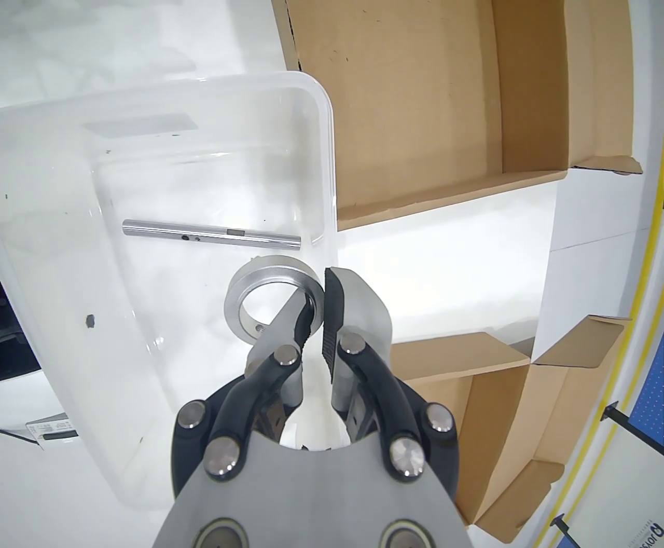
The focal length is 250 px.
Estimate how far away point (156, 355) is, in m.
0.26
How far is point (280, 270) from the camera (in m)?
0.12
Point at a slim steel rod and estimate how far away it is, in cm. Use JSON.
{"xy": [207, 236], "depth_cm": 23.5}
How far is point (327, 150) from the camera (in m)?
0.14
